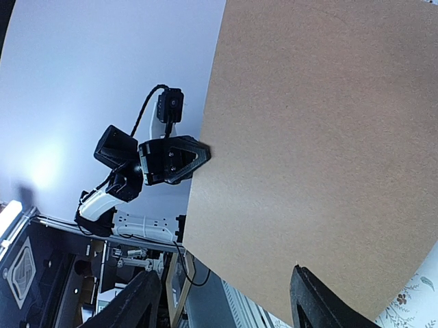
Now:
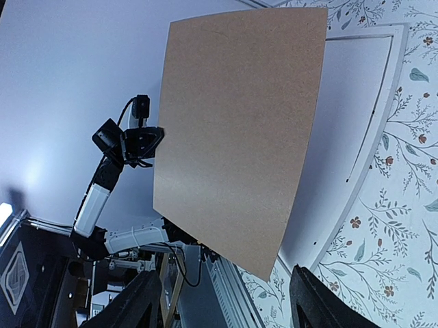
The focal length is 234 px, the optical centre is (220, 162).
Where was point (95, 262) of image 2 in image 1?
[103, 260]
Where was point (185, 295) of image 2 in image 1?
[193, 295]
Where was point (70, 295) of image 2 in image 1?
[76, 291]
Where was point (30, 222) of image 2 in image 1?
[39, 219]
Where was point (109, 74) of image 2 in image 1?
[122, 74]
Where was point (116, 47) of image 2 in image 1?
[128, 46]
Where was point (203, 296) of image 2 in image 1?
[212, 296]
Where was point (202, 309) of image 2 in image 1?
[211, 309]
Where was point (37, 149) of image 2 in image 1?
[48, 148]
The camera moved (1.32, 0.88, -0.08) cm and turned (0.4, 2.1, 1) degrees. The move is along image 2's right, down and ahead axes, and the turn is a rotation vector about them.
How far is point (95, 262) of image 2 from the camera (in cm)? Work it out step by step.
In image 1: (103, 260)
Lens distortion: too large to triangulate
Depth: about 97.1 cm
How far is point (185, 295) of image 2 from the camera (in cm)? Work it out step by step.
In image 1: (193, 295)
Lens distortion: too large to triangulate
Depth: about 83.8 cm
